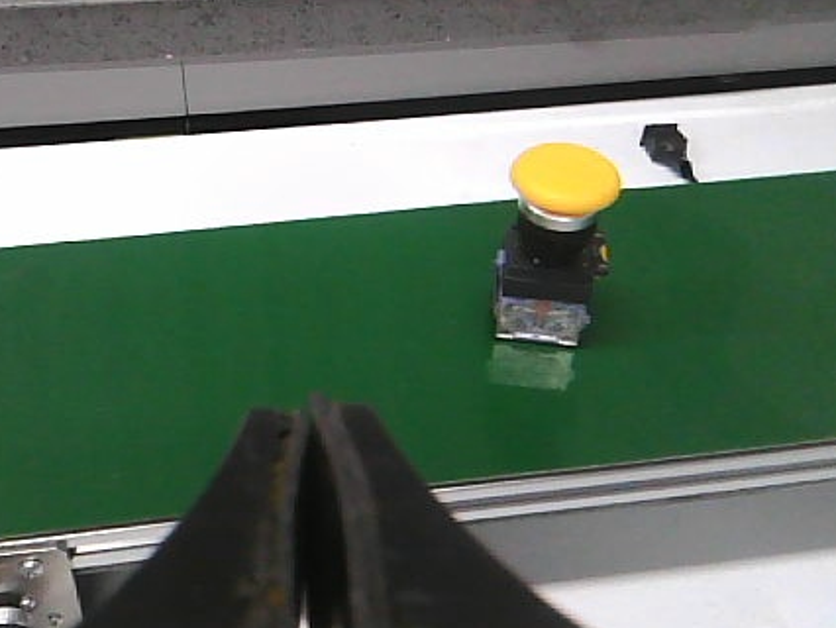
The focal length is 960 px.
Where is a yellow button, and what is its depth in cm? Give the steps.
Pixel: (564, 179)
Edges: (511, 180), (619, 180)
Size in pixels = 619 - 511 = 108 px
Real size: about 3.7 cm
Depth = focal length * real size / size in pixels = 960 * 3.7 / 108 = 32.9 cm
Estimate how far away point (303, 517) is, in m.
0.107
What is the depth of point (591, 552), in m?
0.392
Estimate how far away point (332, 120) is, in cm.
62.6
